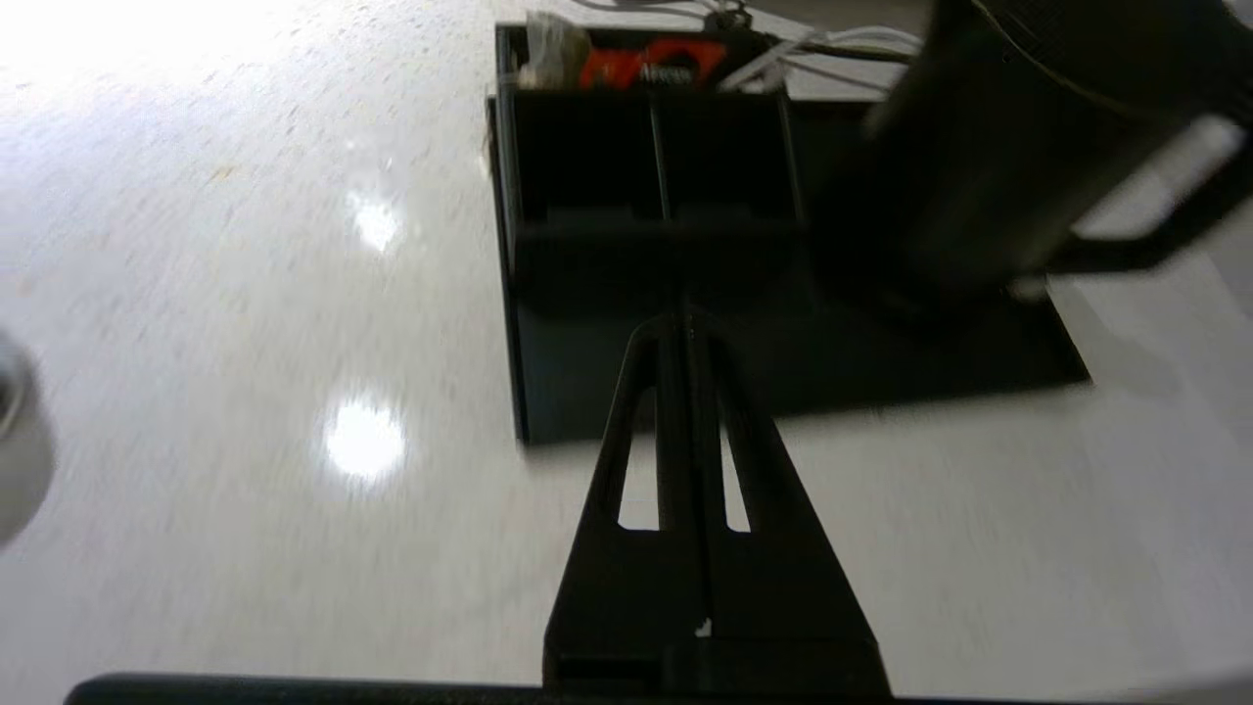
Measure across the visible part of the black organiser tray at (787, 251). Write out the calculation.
Real size: about 17.7 cm
Opposite edges: (773, 95), (803, 412)
Apparent size = sqrt((803 - 773)^2 + (412 - 95)^2) = 318 px
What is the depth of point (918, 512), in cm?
34.1
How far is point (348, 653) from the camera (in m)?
0.273
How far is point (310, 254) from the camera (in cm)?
35.0
